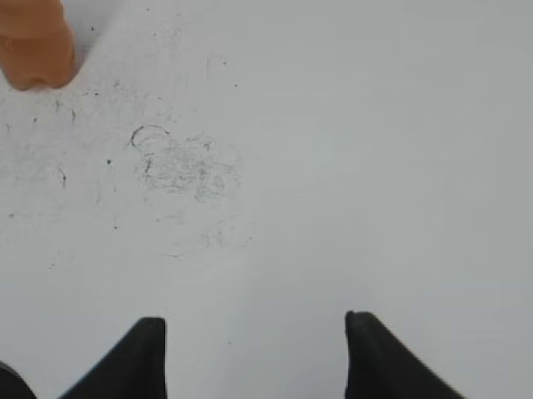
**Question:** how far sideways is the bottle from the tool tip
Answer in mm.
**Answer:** The lateral move that lines the hand up with the bottle is 155 millimeters left.

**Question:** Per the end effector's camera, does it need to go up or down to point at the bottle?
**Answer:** Seen from the hand camera, aiming at the bottle calls for a shift up.

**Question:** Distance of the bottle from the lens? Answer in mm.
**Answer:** The photo places the bottle at a depth of 389 millimeters.

